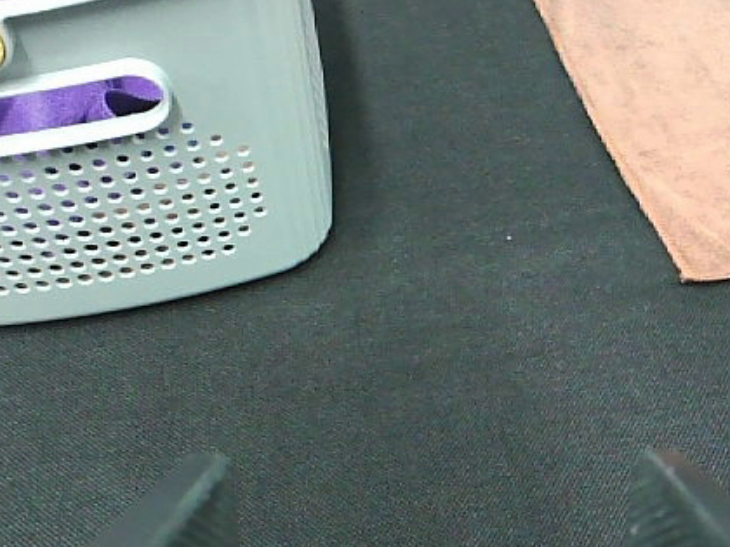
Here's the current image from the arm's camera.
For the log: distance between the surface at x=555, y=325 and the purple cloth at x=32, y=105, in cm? My estimate is 26.7 centimetres.
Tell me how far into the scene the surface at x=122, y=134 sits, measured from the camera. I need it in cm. About 37.7 centimetres.
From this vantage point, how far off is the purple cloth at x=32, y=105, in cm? 38.3 centimetres.
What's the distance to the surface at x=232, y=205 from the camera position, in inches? 16.8 inches from the camera.
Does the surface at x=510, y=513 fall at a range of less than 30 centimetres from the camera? no
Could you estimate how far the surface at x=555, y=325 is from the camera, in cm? That's 44.2 centimetres.
